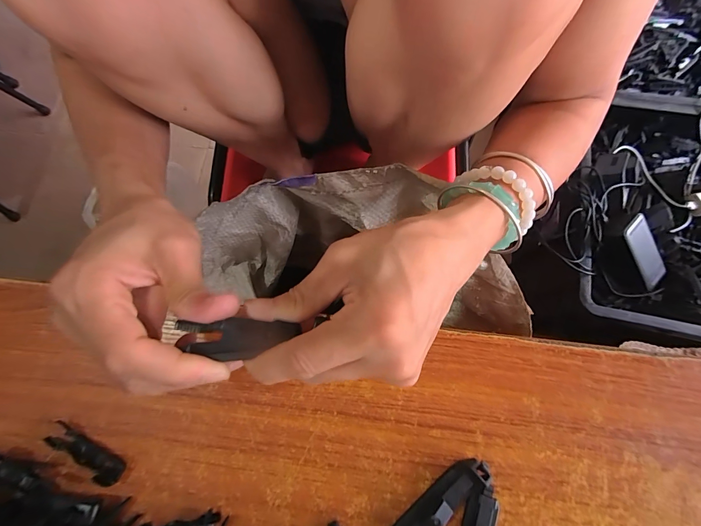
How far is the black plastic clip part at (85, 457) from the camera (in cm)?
21.5
